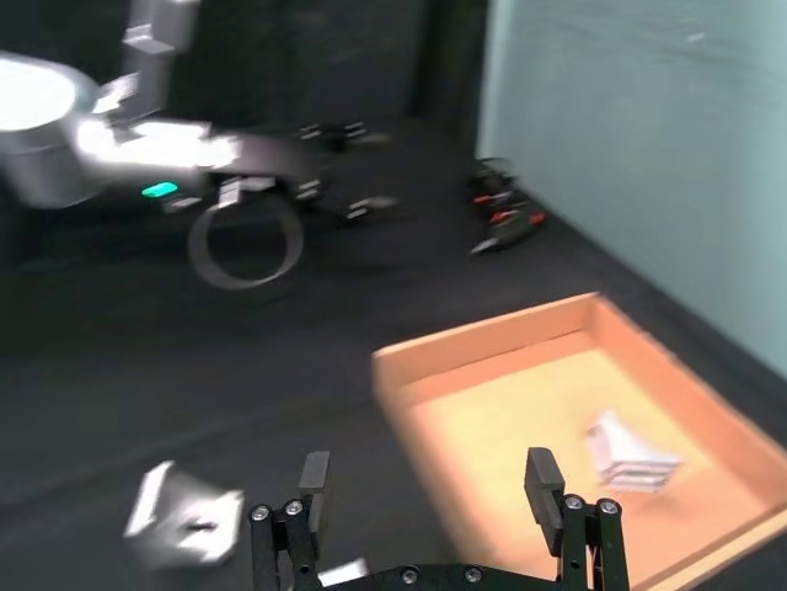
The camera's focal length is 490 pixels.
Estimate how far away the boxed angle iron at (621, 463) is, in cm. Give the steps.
True size ≈ 3.8 cm
Endpoints: (607, 485), (641, 436)
Size in the image = √((641 - 607)² + (485 - 436)²) = 60 px
Distance from the camera = focal length × true size / size in the image = 490 × 3.8 / 60 = 31.0 cm
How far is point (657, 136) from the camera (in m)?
0.748
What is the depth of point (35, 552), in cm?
26.3
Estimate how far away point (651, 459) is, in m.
0.288
